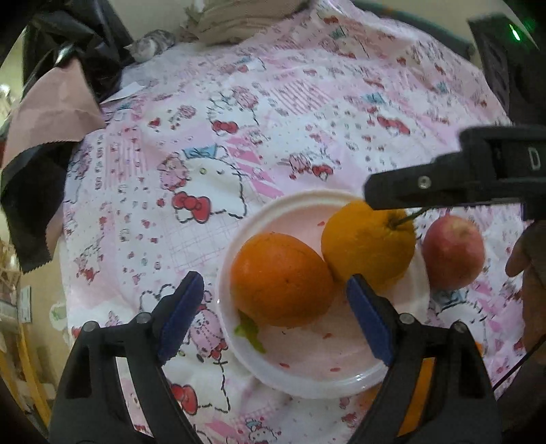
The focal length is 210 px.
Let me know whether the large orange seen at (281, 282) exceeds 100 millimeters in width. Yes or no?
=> No
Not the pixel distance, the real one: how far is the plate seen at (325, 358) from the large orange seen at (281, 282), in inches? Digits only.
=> 3.8
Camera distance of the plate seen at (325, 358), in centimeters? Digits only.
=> 15.4
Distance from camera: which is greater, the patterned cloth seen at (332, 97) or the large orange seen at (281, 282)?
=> patterned cloth
